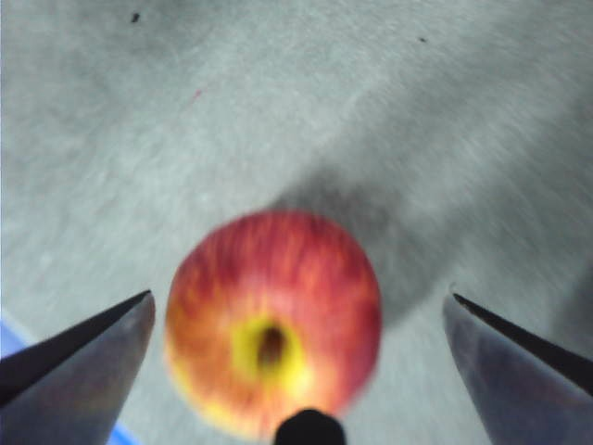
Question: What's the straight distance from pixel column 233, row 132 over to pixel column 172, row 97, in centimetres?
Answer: 3.2 cm or so.

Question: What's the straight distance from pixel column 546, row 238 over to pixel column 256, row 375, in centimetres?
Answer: 12.7 cm or so.

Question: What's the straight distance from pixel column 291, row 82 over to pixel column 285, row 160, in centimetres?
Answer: 3.3 cm or so.

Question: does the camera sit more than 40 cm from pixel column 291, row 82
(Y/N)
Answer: N.

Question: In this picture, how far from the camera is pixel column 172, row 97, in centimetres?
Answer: About 18.6 cm.

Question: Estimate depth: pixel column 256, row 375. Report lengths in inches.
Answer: Looks like 4.8 in.

